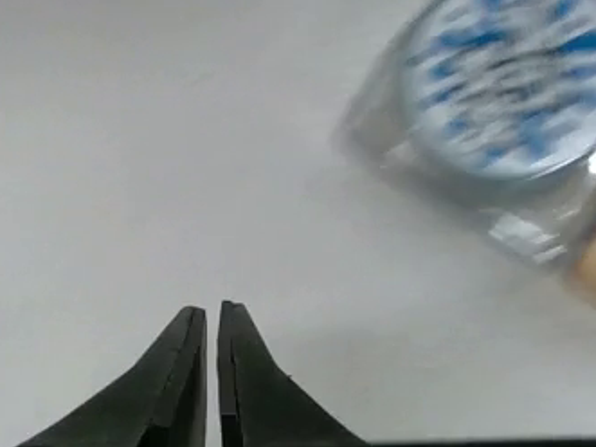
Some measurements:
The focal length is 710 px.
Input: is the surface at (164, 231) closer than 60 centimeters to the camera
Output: yes
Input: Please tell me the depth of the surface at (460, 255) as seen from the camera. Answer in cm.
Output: 28.1 centimeters from the camera.
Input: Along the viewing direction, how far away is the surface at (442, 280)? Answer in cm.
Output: It's 28.2 centimeters away.
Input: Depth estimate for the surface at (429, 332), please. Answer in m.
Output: Depth: 0.284 meters.
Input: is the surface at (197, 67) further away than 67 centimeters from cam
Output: no
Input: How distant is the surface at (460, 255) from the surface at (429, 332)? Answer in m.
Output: I'd say 0.033 meters.
